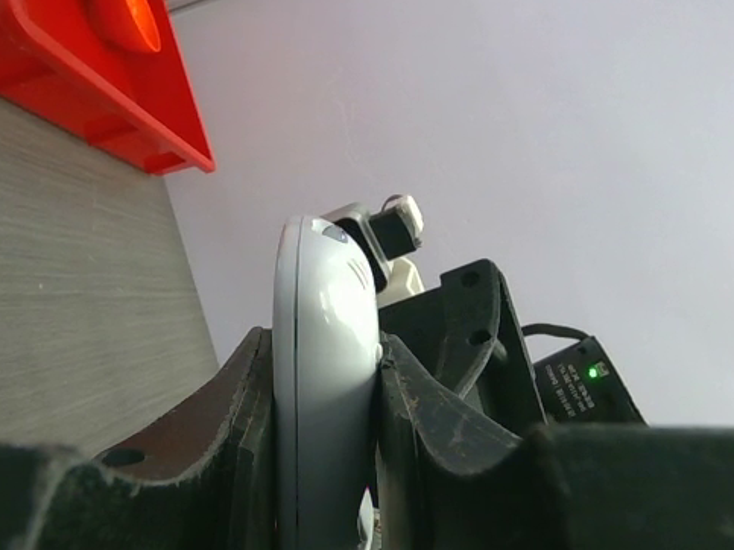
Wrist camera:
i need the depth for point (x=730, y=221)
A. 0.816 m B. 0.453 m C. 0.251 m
A
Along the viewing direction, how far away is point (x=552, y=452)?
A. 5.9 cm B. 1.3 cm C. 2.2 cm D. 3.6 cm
D
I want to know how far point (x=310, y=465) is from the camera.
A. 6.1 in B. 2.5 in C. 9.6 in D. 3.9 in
D
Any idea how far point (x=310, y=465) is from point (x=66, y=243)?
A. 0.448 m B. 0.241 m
A
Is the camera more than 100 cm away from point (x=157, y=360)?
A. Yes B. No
B
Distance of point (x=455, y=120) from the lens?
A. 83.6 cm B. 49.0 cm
A
